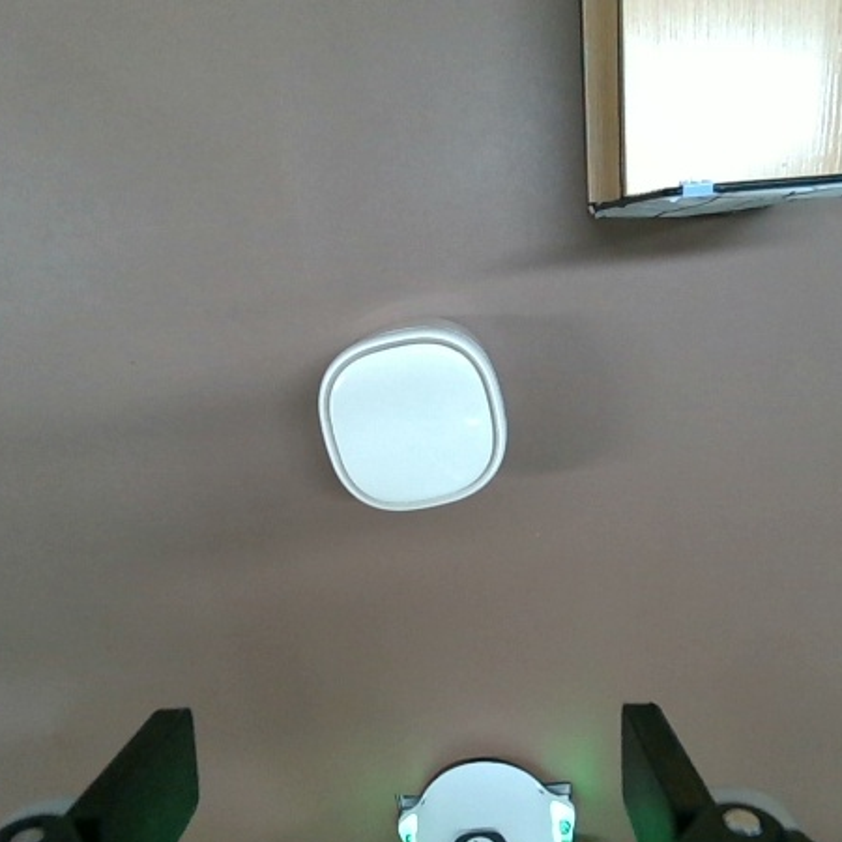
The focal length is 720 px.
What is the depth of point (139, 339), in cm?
65.1
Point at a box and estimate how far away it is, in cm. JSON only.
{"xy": [781, 96], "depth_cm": 46.5}
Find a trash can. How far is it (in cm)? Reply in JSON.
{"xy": [412, 418], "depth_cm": 52.4}
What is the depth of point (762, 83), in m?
0.464
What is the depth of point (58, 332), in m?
0.650
